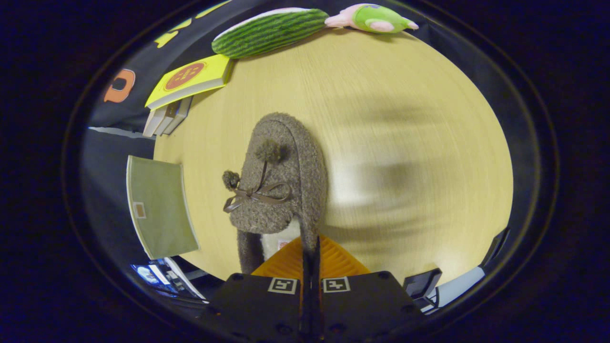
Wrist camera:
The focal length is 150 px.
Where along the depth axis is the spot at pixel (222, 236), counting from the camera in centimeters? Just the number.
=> 24.4
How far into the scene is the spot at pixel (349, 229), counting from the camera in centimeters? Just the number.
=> 16.3
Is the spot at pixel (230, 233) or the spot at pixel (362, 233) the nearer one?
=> spot at pixel (362, 233)
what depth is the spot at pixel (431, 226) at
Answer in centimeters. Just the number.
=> 12.5
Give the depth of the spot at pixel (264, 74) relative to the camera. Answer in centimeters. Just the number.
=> 24.5
